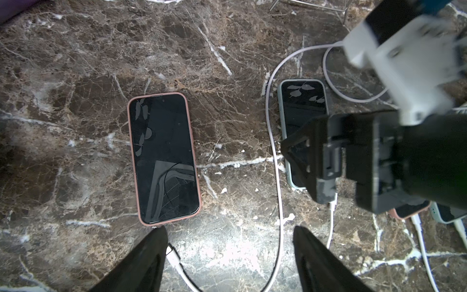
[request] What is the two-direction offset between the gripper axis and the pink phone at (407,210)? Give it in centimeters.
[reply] right: 26.9, down: 11.0
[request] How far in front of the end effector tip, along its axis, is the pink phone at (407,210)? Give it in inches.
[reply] 4.5
